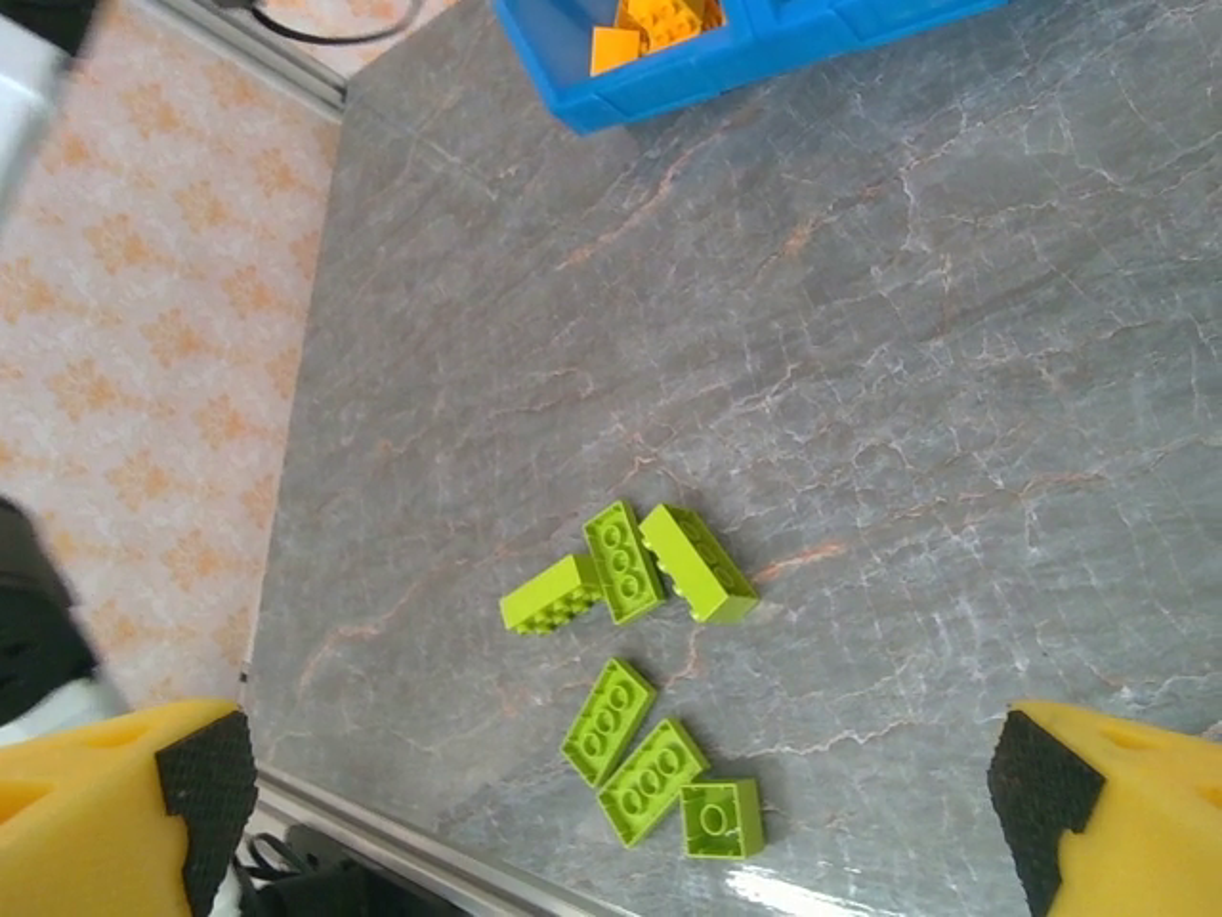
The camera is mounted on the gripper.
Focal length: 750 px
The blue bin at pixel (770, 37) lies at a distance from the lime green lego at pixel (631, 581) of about 30cm.
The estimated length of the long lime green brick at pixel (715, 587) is 7cm.
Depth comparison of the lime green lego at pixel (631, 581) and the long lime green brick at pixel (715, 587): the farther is the lime green lego.
